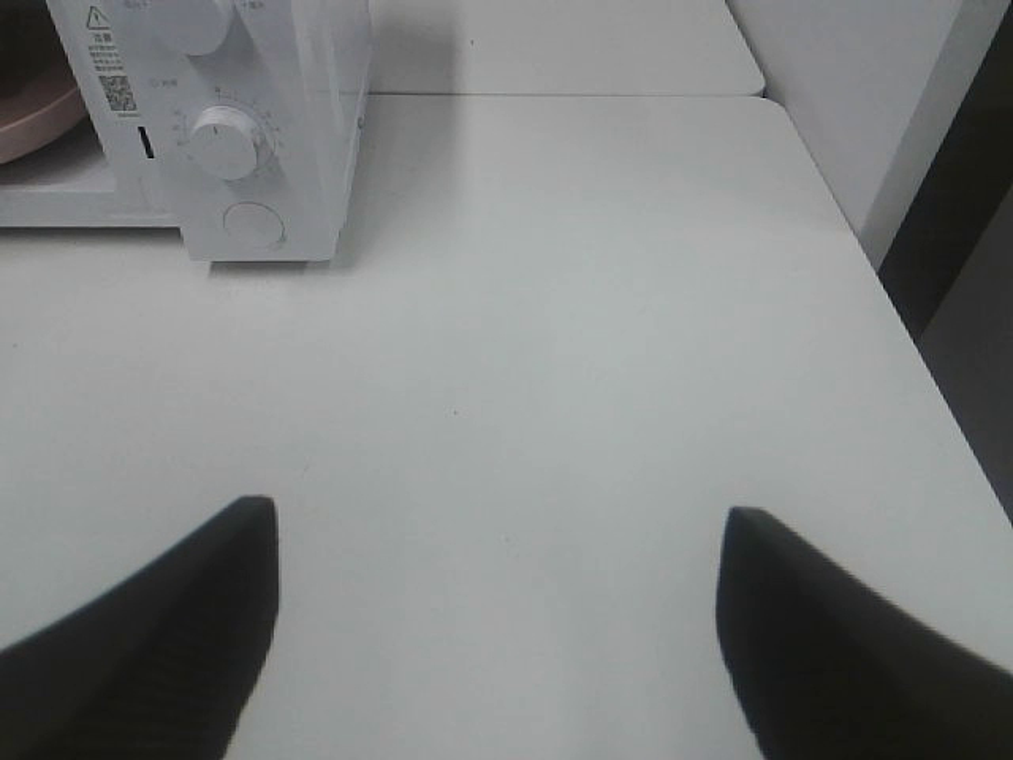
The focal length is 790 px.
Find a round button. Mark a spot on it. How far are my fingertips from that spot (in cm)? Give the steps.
Where the fingertips would meet: at (508, 558), depth ≈ 12.0 cm
Round button: at (255, 225), depth ≈ 48.7 cm
Forward = object depth − fingertip depth = 48.7 − 12.0 = 36.7 cm
Right of the fingertips ≈ -15.4 cm
Down from the fingertips ≈ -10.9 cm
Distance = √(forward² + right² + down²) = √(36.7² + (-15.4)² + (-10.9)²) = 41.3 cm
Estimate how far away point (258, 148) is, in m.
0.438
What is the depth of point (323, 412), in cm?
43.8
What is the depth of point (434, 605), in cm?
35.9
